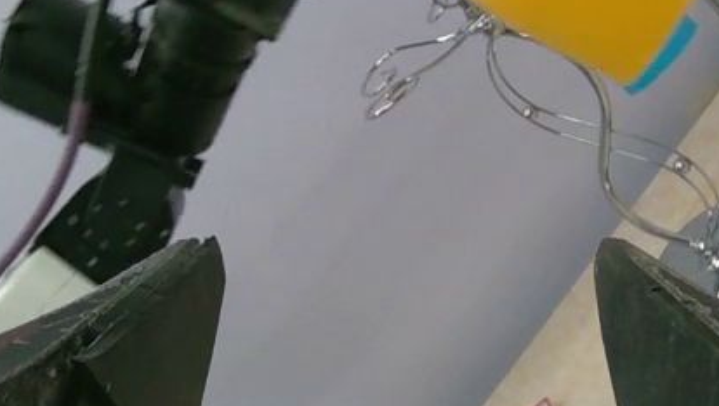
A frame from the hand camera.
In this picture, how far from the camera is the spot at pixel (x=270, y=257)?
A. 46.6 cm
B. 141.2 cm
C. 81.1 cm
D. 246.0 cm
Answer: C. 81.1 cm
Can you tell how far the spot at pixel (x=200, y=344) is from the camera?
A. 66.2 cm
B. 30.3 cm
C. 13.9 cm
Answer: C. 13.9 cm
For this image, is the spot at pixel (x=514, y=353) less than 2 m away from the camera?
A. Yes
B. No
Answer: A. Yes
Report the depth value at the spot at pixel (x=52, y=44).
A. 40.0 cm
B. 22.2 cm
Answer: A. 40.0 cm
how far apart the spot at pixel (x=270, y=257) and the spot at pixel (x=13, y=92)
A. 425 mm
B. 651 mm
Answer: A. 425 mm
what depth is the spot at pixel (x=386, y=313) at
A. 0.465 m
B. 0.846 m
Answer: B. 0.846 m
